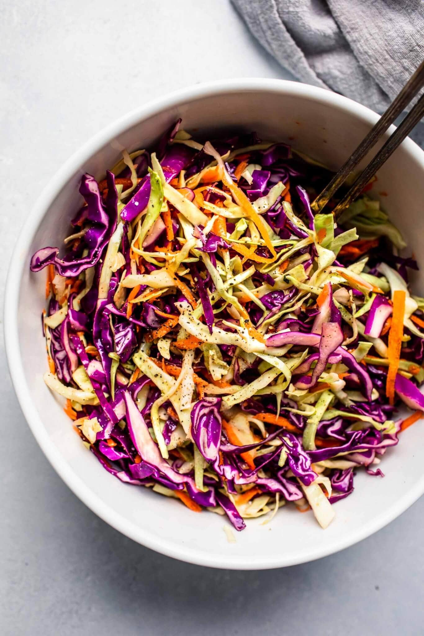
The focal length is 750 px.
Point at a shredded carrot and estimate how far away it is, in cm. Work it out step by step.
Pixel: (394, 341)
Edge pixels: (390, 402), (400, 289)
Size in the image = √((400 − 390)² + (402 − 289)²) = 113 px
True size ≈ 5.3 cm
Distance = focal length × true size ÷ size in the image = 750 × 5.3 ÷ 113 = 35.2 cm
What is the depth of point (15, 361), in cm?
31.1
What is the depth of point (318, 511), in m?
0.34
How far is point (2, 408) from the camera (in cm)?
38.0
